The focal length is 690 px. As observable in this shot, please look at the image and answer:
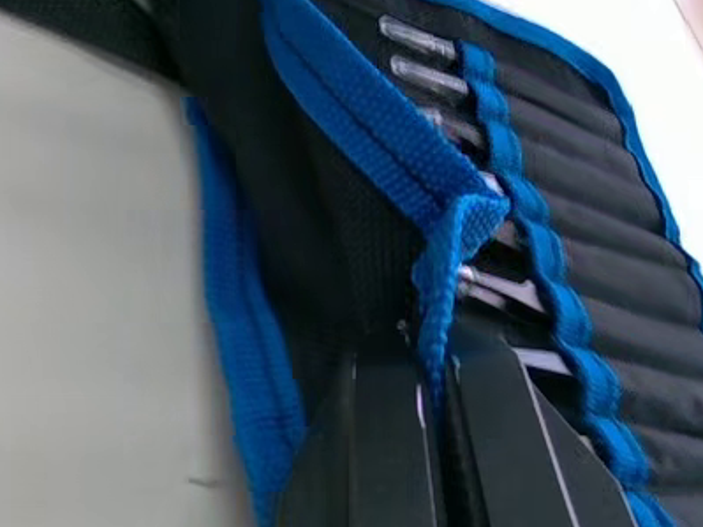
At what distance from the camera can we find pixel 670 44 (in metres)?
0.349

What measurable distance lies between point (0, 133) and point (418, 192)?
0.248 feet

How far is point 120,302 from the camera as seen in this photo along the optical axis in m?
0.113

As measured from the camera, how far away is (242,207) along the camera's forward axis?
0.128 meters

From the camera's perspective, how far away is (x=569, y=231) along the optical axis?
0.170 meters

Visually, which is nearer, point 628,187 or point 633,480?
point 633,480

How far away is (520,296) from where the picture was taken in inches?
5.26

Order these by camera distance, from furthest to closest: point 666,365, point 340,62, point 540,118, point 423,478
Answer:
1. point 540,118
2. point 666,365
3. point 340,62
4. point 423,478

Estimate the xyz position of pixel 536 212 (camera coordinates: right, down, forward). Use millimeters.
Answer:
(44, -12, 164)

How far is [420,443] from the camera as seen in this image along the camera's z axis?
2.60 inches

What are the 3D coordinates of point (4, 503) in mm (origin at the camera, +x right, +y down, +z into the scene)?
(-46, 32, 89)

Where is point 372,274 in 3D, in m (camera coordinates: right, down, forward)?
(0.003, 0.002, 0.106)

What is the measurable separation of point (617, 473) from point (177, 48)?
122mm

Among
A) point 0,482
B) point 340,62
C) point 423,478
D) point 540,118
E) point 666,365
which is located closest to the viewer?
point 423,478

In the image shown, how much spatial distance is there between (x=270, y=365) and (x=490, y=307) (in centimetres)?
4.2

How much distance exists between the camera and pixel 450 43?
20.0cm

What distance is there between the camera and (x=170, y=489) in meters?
0.099

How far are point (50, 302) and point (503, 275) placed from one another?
8.2cm

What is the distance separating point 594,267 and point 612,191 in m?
0.046

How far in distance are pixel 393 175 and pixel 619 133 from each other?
0.153m

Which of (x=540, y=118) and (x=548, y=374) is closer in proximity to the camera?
(x=548, y=374)

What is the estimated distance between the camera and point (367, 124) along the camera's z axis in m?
0.112

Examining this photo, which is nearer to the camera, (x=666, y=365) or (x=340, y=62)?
(x=340, y=62)
